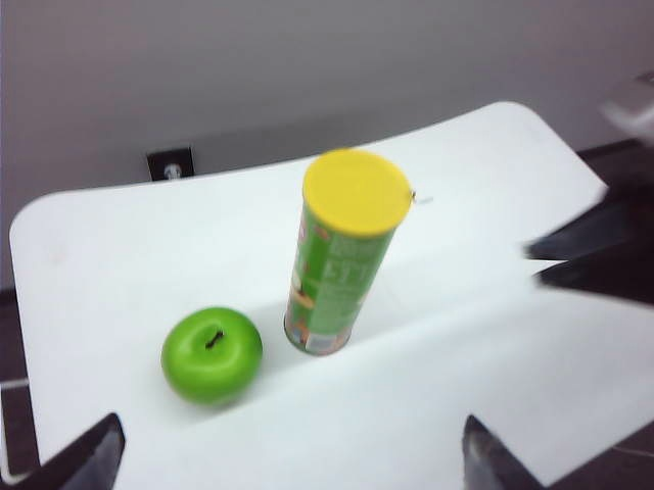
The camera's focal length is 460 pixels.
1. For the apple at (211,354) and the wall socket at (171,163), whose distance to the camera is larger?
wall socket
2. Depth reading at point (308,101)? Use centimetres. Digits only.
101.0
3. What's the camera depth reading for point (171,102)? Use centimetres. Digits only.
87.5
4. Say whether point (582,79) is located less than 200 centimeters from the camera that shot this. True or false?
True
